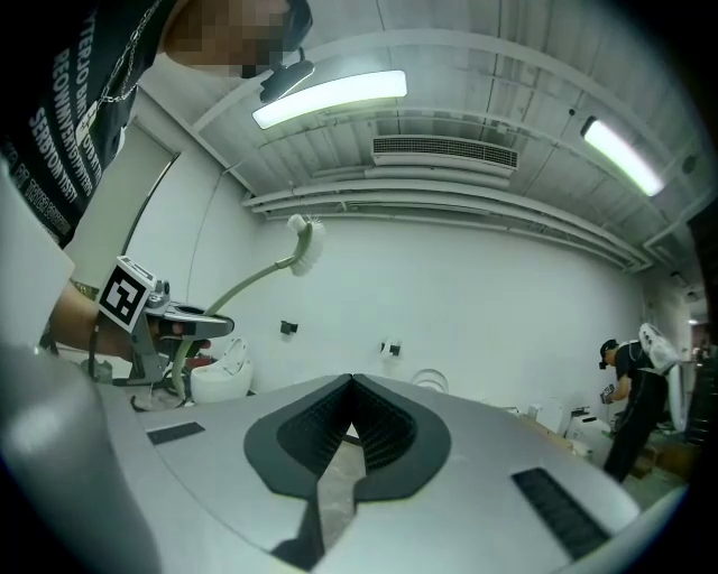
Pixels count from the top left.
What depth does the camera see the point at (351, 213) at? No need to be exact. 1.9 metres
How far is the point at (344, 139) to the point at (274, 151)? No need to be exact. 0.8 metres
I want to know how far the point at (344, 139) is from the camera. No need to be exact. 1.3 metres
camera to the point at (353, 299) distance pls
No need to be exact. 1.7 metres
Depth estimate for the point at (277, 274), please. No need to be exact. 2.0 metres
